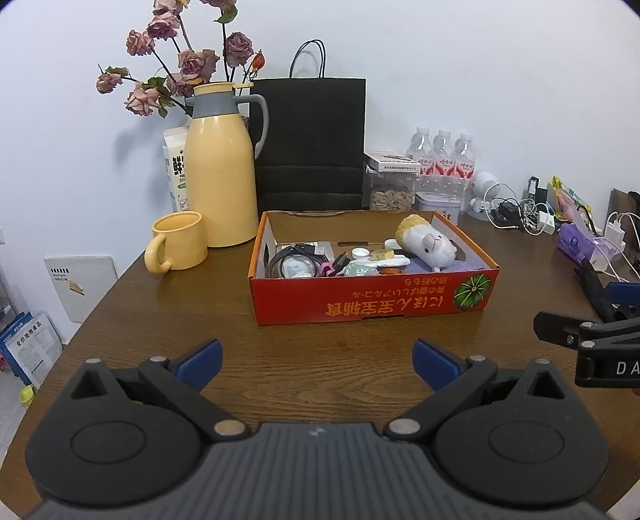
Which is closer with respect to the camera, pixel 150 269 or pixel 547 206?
pixel 150 269

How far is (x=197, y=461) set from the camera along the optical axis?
0.045 m

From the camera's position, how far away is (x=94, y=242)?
80.9 centimetres

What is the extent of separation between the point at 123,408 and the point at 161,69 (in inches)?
32.65

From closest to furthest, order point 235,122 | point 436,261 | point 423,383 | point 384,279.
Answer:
point 423,383 → point 384,279 → point 436,261 → point 235,122

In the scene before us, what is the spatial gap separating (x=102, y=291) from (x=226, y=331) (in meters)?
0.877

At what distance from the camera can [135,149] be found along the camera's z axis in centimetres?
67.7

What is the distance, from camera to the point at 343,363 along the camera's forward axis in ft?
1.010

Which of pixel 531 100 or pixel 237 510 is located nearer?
pixel 237 510

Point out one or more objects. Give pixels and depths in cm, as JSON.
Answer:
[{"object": "table", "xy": [320, 344], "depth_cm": 33.2}, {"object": "red box", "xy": [372, 298], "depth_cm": 34.6}, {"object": "plush toy", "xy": [430, 246], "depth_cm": 38.5}]

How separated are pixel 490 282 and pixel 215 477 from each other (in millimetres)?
400

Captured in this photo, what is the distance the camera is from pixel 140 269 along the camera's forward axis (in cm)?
47.9

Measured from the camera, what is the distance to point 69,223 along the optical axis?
76.9 centimetres

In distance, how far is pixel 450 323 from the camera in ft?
1.185

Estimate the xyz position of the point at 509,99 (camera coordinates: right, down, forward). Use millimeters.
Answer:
(530, -466, 606)

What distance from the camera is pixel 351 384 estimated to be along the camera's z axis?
28.2cm

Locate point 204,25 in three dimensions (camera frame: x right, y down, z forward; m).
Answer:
(-0.283, -0.601, 0.520)

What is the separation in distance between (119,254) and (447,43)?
45.39 inches
